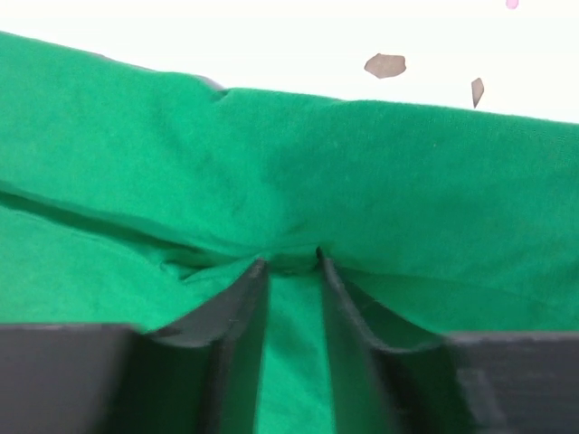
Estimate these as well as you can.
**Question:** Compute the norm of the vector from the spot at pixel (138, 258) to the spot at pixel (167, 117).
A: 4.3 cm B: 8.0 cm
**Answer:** B

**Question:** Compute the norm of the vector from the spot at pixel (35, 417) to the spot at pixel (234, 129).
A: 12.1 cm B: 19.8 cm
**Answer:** A

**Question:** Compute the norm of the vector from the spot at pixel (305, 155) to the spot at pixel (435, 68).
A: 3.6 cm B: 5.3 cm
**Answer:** B

